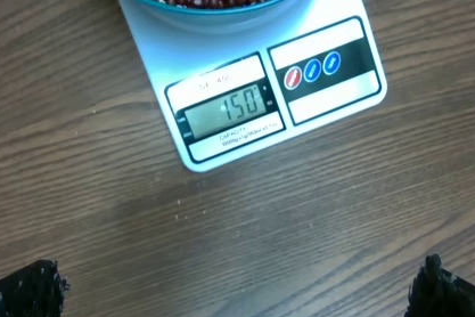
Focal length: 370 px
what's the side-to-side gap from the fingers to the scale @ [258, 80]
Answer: 1.1 cm to the right
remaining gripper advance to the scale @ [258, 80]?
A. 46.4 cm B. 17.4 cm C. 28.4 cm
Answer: B
